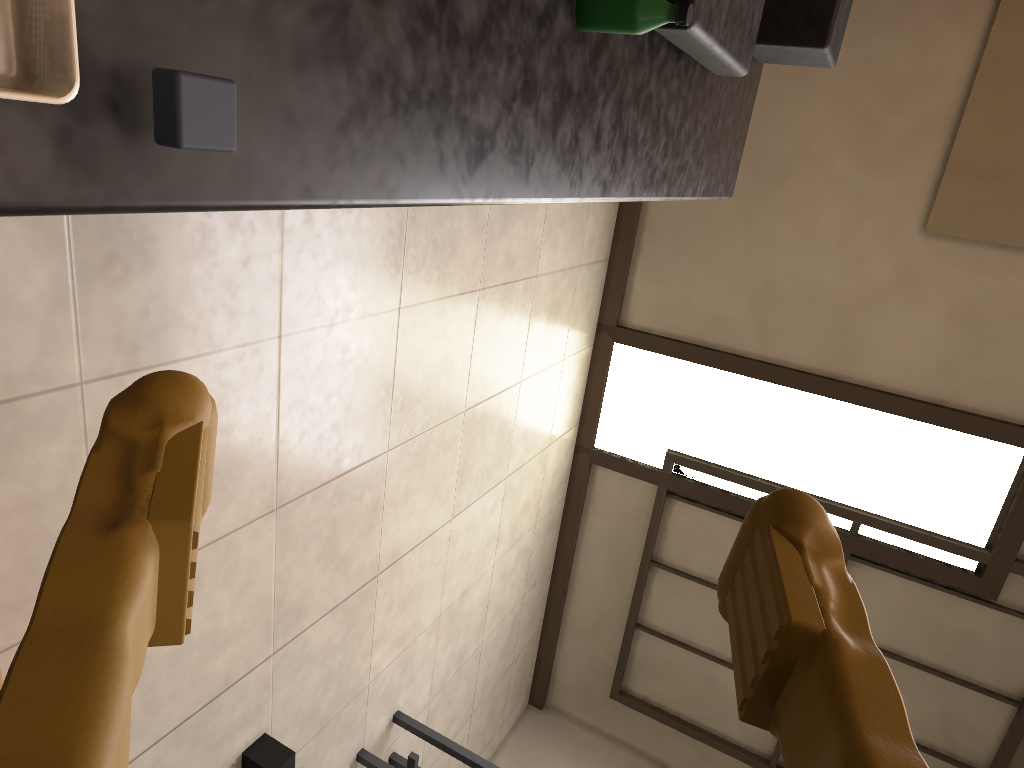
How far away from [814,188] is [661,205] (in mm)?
829

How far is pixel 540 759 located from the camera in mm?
4871

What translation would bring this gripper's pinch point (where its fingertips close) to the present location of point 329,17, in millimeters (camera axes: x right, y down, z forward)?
(-162, -357, 490)

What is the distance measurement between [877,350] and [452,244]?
249.4 centimetres

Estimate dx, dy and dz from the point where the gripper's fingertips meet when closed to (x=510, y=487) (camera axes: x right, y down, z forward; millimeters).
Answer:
(-3, 549, 3622)

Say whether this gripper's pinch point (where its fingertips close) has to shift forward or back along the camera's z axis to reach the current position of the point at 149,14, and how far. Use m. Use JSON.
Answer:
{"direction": "forward", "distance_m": 0.346}

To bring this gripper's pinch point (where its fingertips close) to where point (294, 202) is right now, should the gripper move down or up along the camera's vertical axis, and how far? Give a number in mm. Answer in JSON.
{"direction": "up", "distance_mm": 194}

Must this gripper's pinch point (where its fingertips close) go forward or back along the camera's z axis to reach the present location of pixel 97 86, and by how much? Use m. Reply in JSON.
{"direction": "forward", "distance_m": 0.328}

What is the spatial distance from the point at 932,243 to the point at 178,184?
3.813 meters

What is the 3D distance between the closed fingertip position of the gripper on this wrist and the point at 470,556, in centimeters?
350.0

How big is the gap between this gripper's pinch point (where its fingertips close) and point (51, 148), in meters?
0.467

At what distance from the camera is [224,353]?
173.5 cm

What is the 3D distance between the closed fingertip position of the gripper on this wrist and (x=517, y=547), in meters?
4.110

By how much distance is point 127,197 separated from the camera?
0.502 meters

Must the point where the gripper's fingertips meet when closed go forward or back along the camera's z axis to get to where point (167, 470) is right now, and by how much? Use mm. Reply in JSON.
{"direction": "back", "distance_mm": 36}

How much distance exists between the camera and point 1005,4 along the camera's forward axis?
10.069 ft

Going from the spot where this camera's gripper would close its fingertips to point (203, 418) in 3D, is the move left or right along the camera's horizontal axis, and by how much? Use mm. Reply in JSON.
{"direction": "left", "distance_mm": 46}

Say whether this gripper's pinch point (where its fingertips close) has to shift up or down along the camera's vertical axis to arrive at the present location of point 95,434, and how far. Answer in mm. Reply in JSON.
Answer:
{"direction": "down", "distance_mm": 88}

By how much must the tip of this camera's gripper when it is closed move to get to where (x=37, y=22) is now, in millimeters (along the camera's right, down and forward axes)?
(-274, -234, 267)

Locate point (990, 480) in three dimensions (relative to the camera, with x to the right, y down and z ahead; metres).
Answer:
(2.501, 0.504, 3.565)
